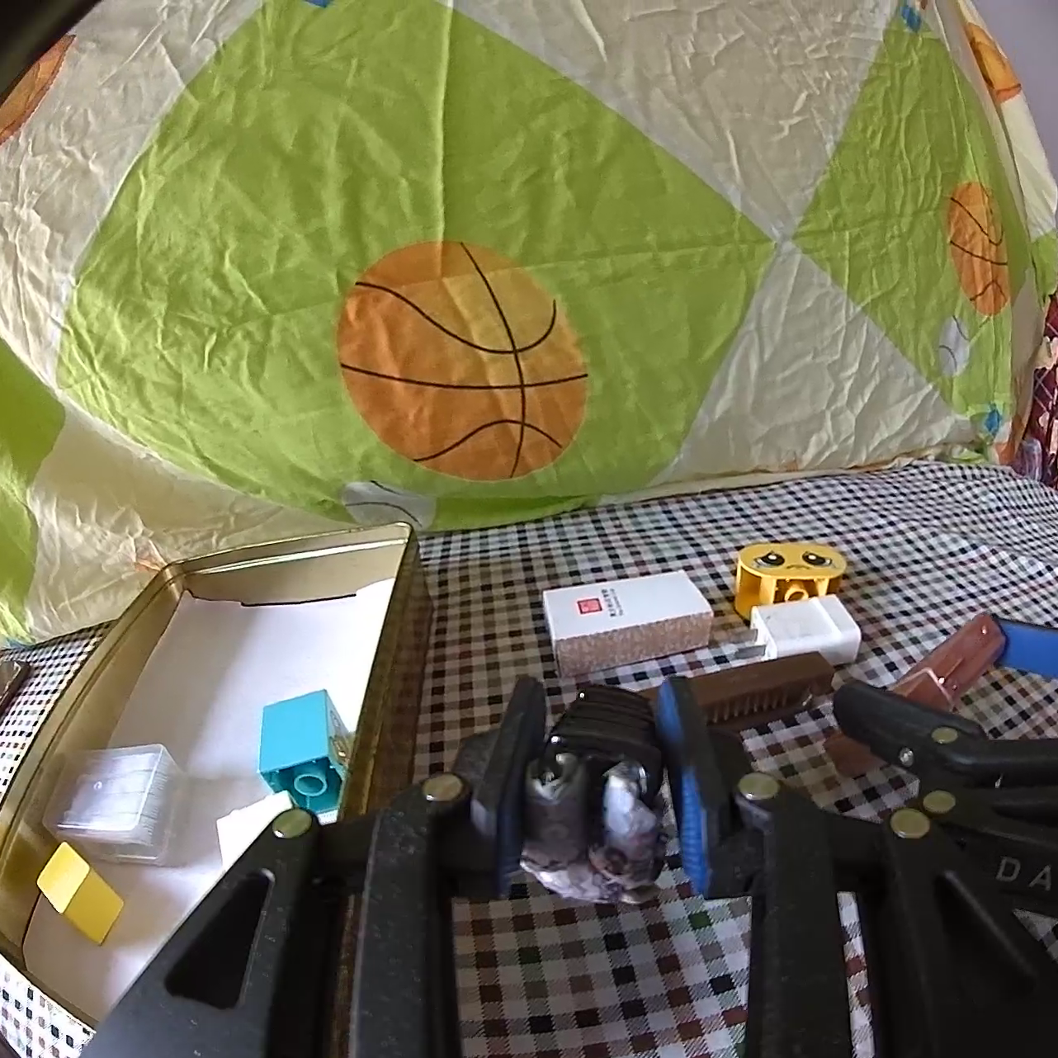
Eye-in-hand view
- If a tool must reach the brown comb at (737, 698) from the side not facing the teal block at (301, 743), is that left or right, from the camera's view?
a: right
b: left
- a
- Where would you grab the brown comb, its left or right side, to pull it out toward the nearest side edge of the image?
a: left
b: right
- b
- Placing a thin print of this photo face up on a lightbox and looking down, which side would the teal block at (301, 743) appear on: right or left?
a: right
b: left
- b
